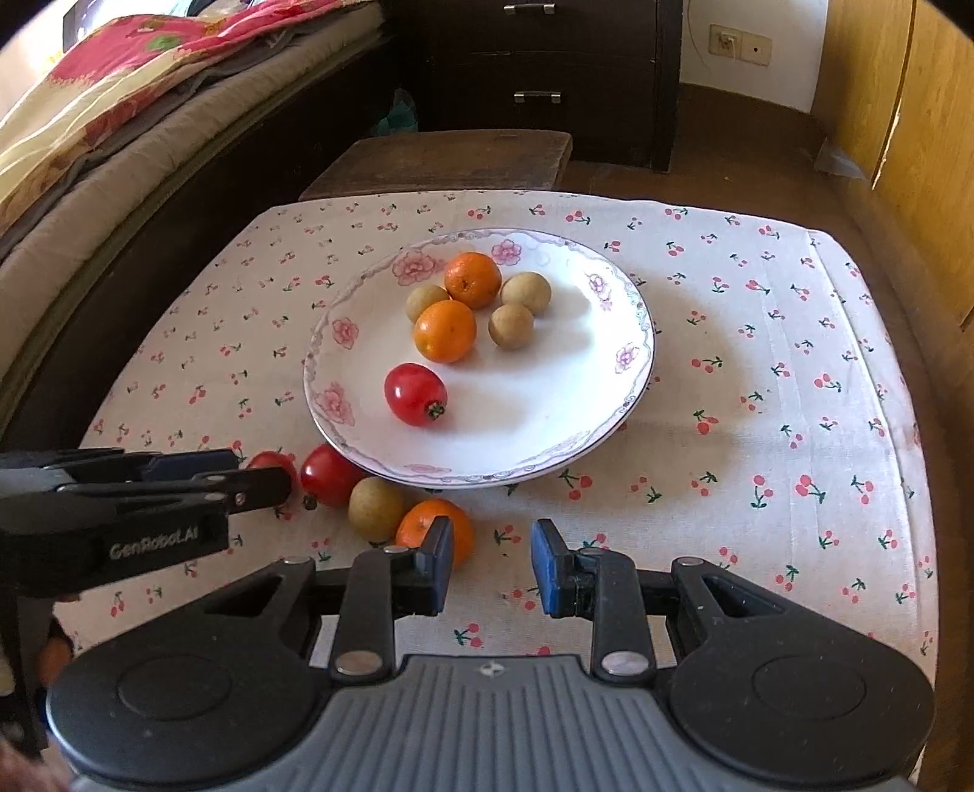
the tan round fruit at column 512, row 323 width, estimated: 2.4 cm
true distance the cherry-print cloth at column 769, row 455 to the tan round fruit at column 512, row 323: 15.4 cm
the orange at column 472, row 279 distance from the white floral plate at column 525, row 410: 8.7 cm
